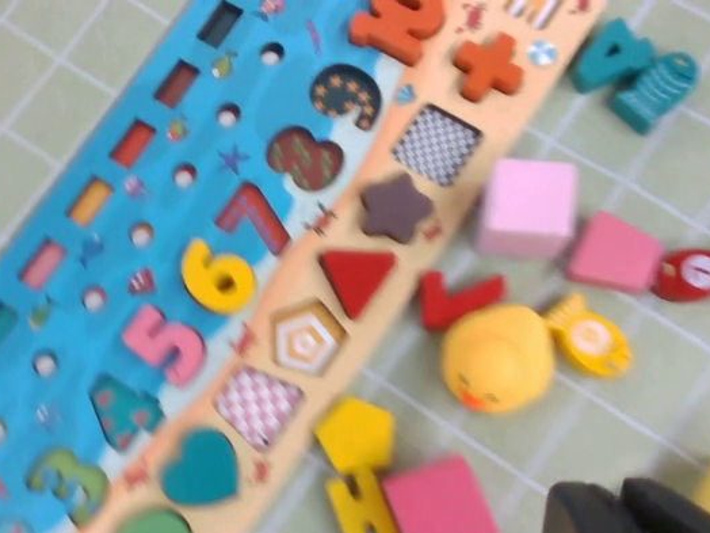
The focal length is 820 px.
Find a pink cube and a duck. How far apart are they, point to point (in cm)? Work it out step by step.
Pink cube: pixel (439, 509), depth ≈ 33.7 cm
Duck: pixel (496, 356), depth ≈ 35.2 cm
Offset across the image ≈ 6.8 cm
Depth offset = 35.2 − 33.7 = 1.5 cm
Distance = √(offset across the image² + depth offset²) = √(6.8² + 1.5²) = 7.0 cm
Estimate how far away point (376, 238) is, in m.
0.404
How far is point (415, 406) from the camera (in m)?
0.385
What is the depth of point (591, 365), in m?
0.370
